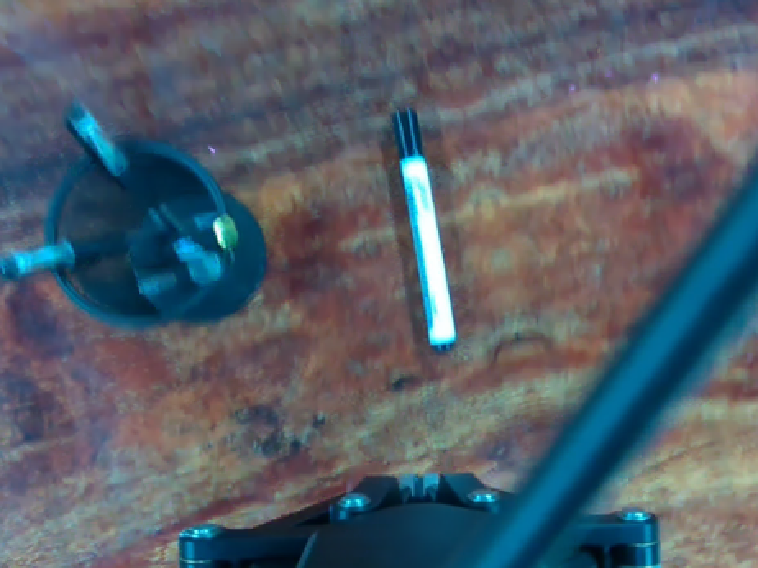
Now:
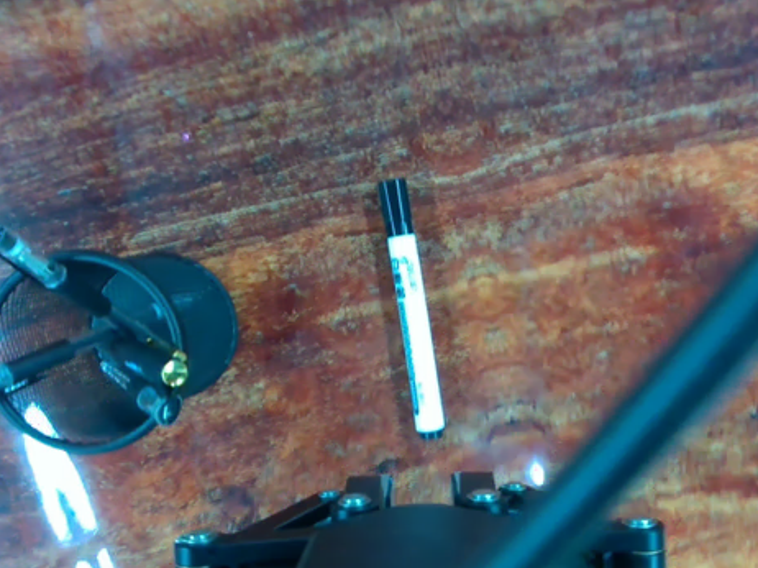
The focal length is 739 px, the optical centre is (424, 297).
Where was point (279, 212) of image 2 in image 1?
[304, 148]
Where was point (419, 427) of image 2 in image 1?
[432, 340]
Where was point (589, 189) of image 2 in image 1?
[578, 119]
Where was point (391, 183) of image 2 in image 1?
[403, 113]
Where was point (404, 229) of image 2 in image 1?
[415, 152]
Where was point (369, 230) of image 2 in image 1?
[384, 162]
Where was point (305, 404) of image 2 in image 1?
[327, 326]
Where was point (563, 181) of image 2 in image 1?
[554, 112]
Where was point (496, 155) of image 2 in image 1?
[494, 90]
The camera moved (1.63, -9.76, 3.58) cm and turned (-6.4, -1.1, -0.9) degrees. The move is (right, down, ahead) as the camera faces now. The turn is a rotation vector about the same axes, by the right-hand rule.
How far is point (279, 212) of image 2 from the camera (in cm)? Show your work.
Same point in image 1: (304, 148)
Lens distortion: small
Without the rotation = (304, 148) rotated by (6.4, 1.1, 0.9) degrees = (318, 58)
Shift in y = 58 - 212 = -154 px
Pixels from centre = 58 - 297 = -239 px
Depth = (focal length * move down - pixels from centre * move ahead) / shift = (739 * (-9.76) - (-239) * 3.58) / (-154) = (-7212.64 - (-855.62)) / (-154) = -6357.02 / (-154) = 41.3 cm
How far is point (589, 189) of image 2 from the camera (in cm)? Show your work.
Same point in image 1: (578, 119)
Lens distortion: small
Without the rotation = (578, 119) rotated by (6.4, 1.1, 0.9) degrees = (602, 31)
Shift in y = 31 - 189 = -158 px
Pixels from centre = 31 - 297 = -266 px
Depth = (focal length * move down - pixels from centre * move ahead) / shift = (739 * (-9.76) - (-266) * 3.58) / (-158) = (-7212.64 - (-952.28)) / (-158) = -6260.36 / (-158) = 39.6 cm
